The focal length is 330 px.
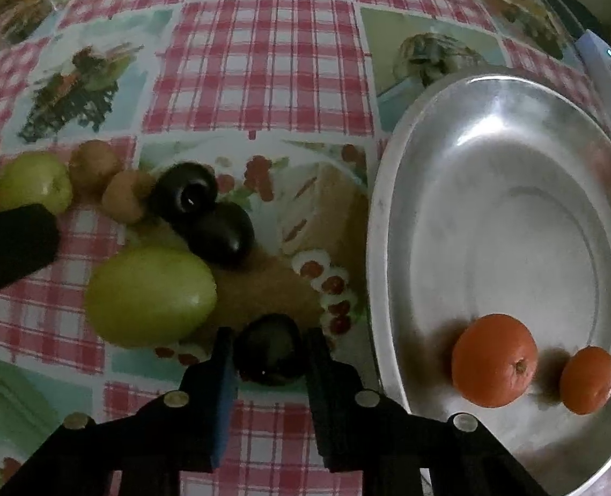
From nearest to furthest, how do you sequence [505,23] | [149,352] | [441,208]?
[149,352] → [441,208] → [505,23]

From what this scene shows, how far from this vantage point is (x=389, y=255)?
0.369 ft

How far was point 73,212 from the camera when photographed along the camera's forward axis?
0.137 metres

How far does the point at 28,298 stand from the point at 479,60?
31.3 centimetres

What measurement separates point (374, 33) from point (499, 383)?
20.3 cm

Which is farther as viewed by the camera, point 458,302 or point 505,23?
point 505,23

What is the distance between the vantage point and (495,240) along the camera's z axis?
0.485ft

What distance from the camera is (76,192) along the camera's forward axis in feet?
0.424

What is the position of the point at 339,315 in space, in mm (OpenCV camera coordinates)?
(14, 28, 135)

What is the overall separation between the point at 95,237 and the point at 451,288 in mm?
169

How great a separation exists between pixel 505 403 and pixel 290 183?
0.134 metres

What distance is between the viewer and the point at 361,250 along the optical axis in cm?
14.2

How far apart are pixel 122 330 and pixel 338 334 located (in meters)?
0.084

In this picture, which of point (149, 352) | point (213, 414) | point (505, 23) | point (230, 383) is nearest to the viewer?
point (213, 414)

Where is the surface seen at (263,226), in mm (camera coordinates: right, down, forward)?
(-18, -10, 142)

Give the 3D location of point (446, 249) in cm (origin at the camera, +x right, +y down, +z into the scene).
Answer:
(6.5, 0.1, 14.3)

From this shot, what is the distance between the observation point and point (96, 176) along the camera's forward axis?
0.405ft

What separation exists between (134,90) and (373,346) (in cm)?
17.9

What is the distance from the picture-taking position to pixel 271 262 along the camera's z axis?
0.453 feet

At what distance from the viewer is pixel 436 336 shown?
0.133 m

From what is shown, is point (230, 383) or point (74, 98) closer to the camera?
point (230, 383)

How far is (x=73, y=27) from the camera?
0.170 meters

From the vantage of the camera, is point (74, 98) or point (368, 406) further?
point (74, 98)
